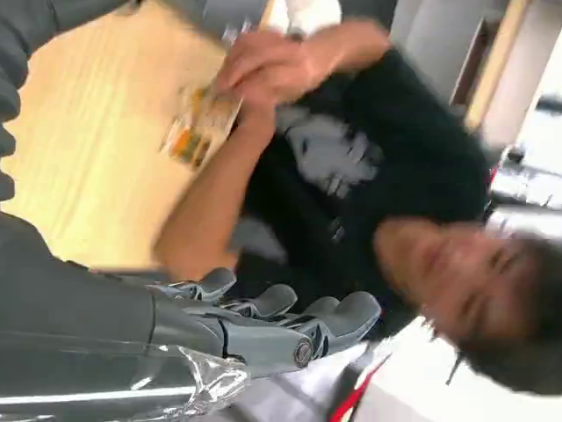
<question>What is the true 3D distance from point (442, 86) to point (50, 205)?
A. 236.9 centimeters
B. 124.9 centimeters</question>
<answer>A.</answer>
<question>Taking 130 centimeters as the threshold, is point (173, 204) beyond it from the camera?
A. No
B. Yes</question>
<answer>A.</answer>
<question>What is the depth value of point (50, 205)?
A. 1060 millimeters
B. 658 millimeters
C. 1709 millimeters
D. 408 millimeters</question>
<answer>D.</answer>
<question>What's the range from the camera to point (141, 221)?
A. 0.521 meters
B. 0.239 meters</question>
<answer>A.</answer>
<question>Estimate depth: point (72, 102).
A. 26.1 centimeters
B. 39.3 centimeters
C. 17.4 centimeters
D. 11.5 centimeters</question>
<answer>B.</answer>
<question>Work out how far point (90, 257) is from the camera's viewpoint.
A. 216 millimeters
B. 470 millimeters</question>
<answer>B.</answer>
